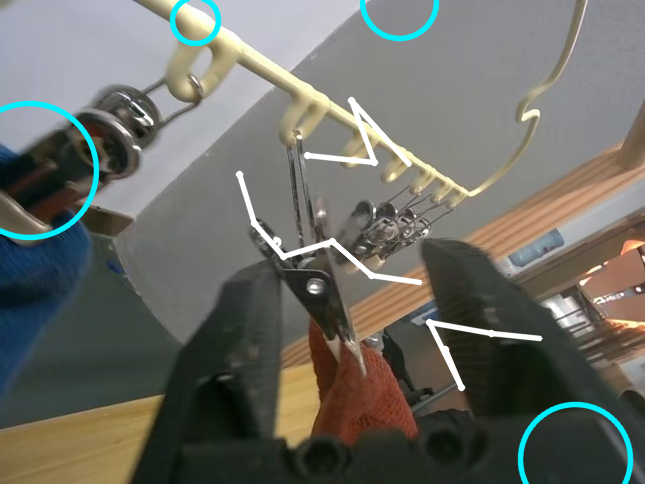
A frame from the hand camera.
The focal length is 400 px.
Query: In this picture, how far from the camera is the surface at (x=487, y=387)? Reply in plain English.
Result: It's 7.4 cm away.
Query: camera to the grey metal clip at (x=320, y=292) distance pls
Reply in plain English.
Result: Approximately 10.9 cm.
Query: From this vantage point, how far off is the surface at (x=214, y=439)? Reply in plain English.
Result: Depth: 7.2 cm.
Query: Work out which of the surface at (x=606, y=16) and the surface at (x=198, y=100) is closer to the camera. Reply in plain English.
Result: The surface at (x=198, y=100), by the look of it.
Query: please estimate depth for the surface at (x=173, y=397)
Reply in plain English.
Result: Somewhere near 7.2 cm.
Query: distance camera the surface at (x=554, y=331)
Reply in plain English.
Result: Maybe 7.3 cm.
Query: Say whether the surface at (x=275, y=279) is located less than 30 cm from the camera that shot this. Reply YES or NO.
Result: YES
